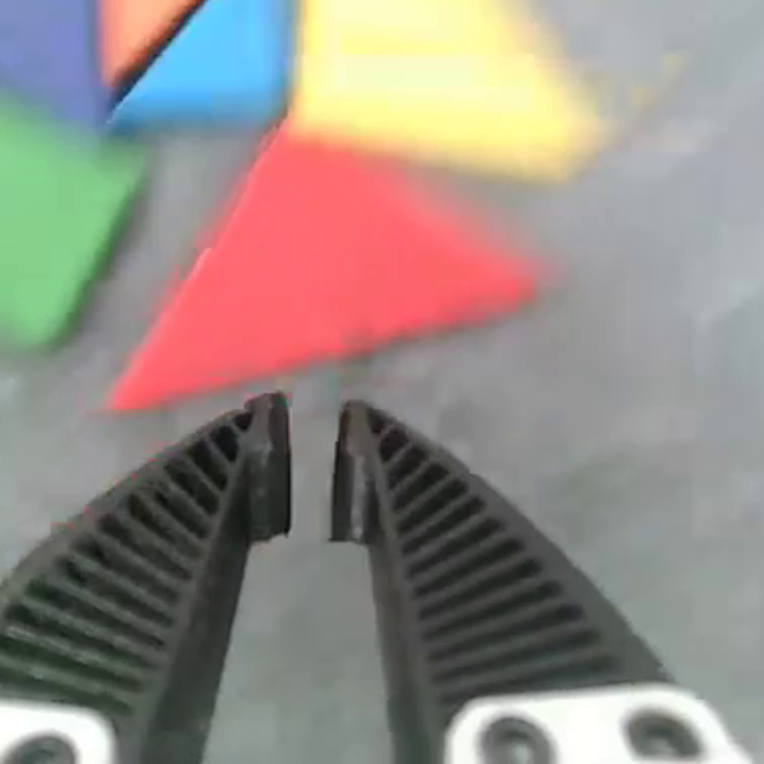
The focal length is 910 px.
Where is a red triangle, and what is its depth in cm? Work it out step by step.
Position in the image: (319, 269)
Endpoints: (270, 138), (327, 357)
Size in the image = sqrt((327 - 270)^2 + (357 - 138)^2) = 226 px
True size ≈ 4.6 cm
Depth = focal length * true size / size in the image = 910 * 4.6 / 226 = 18.5 cm
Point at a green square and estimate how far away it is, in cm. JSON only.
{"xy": [11, 218], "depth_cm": 15.9}
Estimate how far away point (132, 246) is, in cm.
17.5
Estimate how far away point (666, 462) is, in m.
0.20
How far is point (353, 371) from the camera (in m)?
0.18
